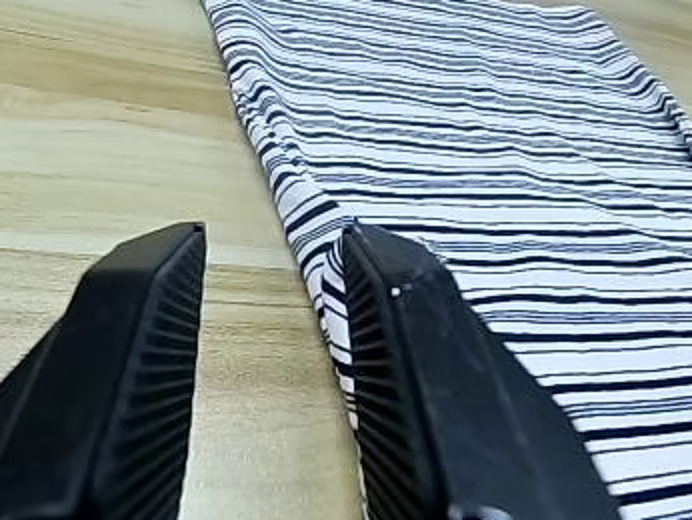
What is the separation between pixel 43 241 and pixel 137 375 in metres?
0.136

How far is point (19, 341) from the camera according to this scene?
157 millimetres

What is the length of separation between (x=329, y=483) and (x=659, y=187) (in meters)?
0.247

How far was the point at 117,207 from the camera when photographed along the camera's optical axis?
0.641 feet

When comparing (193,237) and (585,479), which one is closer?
(585,479)

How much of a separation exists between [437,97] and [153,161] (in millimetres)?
155

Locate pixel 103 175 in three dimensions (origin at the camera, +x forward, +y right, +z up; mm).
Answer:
(201, -84, 29)

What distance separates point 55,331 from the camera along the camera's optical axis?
6.6 cm

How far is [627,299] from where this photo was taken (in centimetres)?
25.6

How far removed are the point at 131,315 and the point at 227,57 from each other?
221 millimetres

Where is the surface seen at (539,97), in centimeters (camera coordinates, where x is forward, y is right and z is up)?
(34.1, 10.7, 9.1)

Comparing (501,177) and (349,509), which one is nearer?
(349,509)

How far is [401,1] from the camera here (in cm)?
35.8

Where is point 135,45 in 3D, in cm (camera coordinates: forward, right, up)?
(25.1, -9.2, 9.4)

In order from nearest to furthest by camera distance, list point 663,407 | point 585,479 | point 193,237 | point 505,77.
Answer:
1. point 585,479
2. point 193,237
3. point 663,407
4. point 505,77

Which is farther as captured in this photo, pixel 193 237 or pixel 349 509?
pixel 349 509

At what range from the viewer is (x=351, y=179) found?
0.799 feet

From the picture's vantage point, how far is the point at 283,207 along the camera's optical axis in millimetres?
217

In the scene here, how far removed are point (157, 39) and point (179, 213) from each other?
0.103 m

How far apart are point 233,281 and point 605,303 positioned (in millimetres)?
148

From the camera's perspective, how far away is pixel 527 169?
0.291m

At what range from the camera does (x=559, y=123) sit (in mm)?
330

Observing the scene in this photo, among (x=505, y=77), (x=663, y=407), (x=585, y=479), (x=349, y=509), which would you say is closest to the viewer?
(x=585, y=479)
